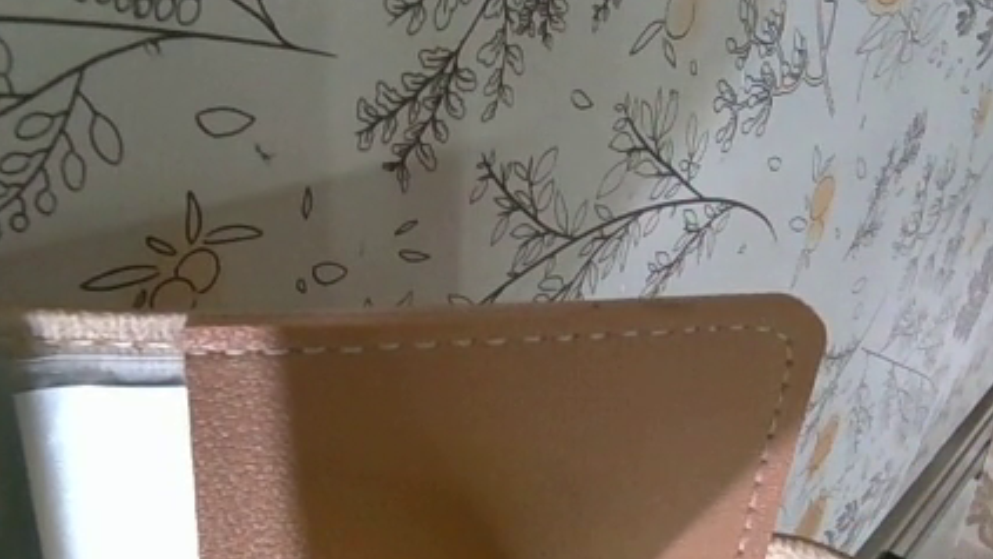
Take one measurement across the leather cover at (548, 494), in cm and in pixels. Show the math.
Physical size ~ 5.7 cm
Edge pixels: (200, 522), (786, 475)
Size in pixels = sqrt((786 - 200)**2 + (522 - 475)**2) = 588 px
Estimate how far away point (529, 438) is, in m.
0.083
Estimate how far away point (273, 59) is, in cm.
9.3
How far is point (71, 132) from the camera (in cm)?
8.0
